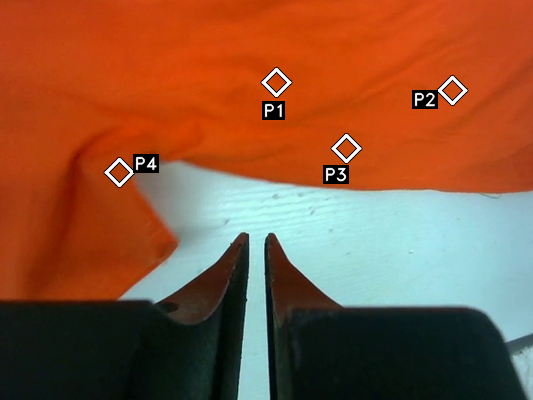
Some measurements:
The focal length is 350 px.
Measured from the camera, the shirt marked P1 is 9 inches away.
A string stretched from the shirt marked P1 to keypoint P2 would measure 6 inches.
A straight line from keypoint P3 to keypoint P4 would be 6 inches long.
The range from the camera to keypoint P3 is 9 inches.
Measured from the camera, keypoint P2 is 10 inches away.
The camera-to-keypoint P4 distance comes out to 8 inches.
